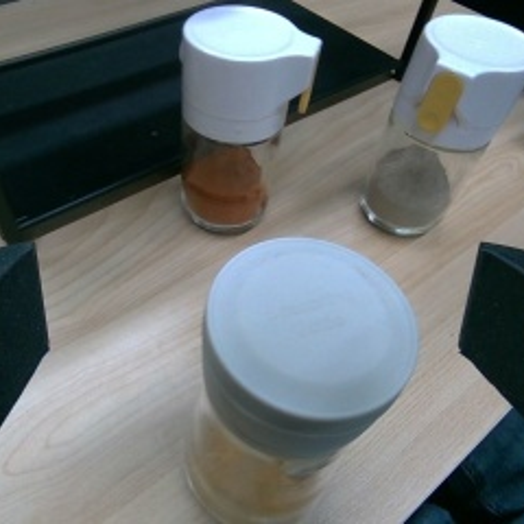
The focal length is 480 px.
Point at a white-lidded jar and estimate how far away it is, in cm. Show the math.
Position in the image: (311, 332)
Opposite edges: (204, 372), (397, 395)
Apparent size = sqrt((397 - 204)^2 + (395 - 372)^2) = 194 px
Real size: about 4.9 cm
Distance from the camera = focal length * real size / apparent size = 480 * 4.9 / 194 = 12.1 cm
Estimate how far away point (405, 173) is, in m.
0.29
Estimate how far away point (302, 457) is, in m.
0.13
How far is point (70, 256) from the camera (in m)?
0.31
